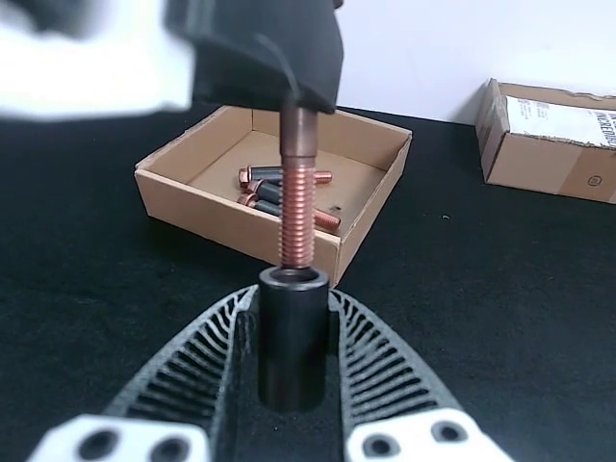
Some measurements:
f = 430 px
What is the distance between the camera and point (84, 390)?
approx. 22.2 centimeters

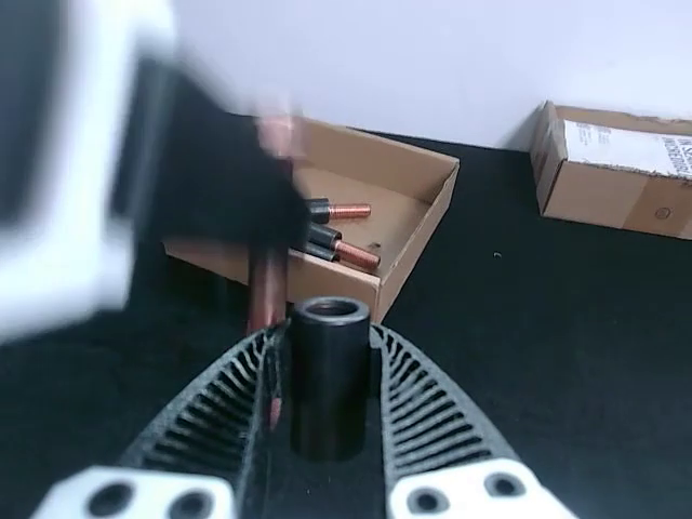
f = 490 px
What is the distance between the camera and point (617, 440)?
approx. 24.6 centimeters

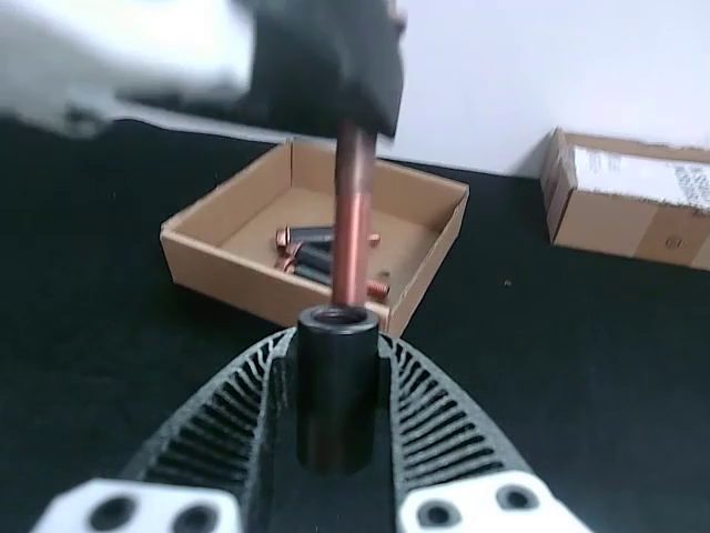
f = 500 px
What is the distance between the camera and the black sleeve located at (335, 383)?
approx. 11.7 centimeters

